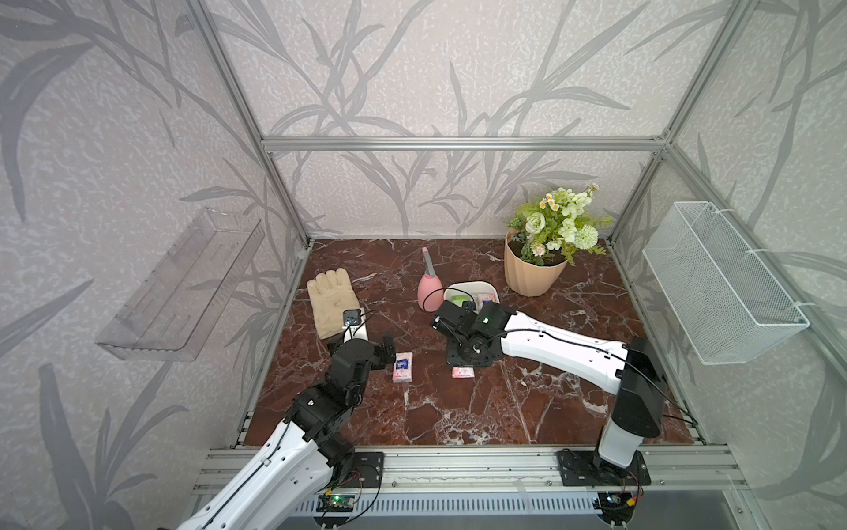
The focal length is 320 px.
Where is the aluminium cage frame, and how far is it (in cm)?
(429, 472), 75.7 cm
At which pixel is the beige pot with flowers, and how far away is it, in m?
(534, 263), 0.924 m
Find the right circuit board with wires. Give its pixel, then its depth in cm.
(615, 507), 72.3 cm
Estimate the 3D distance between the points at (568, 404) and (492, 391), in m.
0.201
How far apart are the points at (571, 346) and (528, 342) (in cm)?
6.4
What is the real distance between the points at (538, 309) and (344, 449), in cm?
67.0
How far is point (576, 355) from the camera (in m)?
0.486
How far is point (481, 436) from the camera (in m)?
0.799
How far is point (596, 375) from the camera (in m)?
0.466
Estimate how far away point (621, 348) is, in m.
0.469
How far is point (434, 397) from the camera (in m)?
0.859
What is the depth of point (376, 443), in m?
0.790
